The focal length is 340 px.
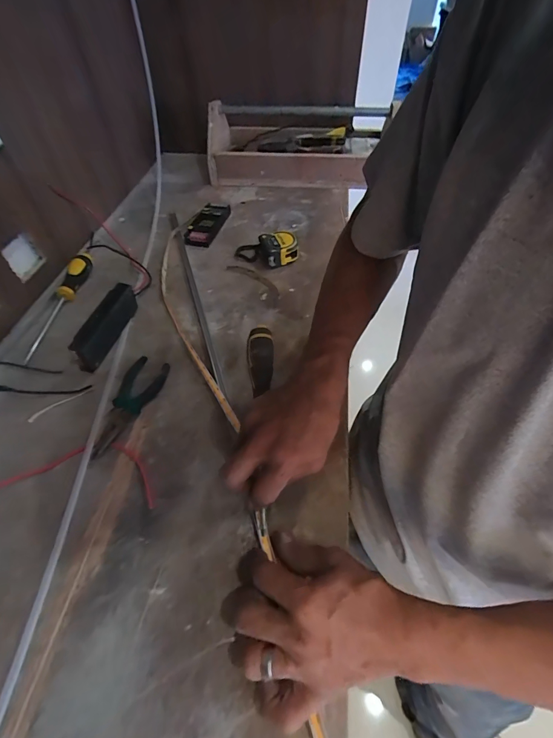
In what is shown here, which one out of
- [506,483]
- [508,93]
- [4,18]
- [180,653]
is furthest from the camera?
[4,18]

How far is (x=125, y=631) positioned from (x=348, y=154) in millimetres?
940

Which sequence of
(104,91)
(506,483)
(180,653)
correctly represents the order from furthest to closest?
(104,91)
(180,653)
(506,483)

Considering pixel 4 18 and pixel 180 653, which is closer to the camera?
pixel 180 653

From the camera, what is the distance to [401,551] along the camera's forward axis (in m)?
0.393

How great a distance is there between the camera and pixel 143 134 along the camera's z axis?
0.906m

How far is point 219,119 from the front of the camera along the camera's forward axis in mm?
843

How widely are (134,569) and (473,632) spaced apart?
299mm

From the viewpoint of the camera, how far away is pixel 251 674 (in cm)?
26.6

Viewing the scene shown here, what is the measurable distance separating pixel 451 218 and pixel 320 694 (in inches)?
14.13

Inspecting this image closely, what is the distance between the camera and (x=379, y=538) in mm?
444

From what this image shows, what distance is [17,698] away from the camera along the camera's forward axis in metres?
0.285

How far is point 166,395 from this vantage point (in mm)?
470

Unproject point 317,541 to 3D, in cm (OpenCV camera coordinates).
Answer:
(4.1, 17.4, 34.7)

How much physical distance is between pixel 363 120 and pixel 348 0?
8.47 inches

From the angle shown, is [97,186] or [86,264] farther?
[97,186]

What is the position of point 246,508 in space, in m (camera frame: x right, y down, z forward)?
(-0.033, 0.152, 0.375)

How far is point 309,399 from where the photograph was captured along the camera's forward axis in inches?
12.76

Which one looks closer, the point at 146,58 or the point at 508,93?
the point at 508,93

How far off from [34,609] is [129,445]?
17.1cm

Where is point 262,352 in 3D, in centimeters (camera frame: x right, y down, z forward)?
(-1.6, -1.9, 39.8)

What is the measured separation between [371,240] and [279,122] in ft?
2.337

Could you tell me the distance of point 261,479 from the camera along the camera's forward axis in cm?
31.4
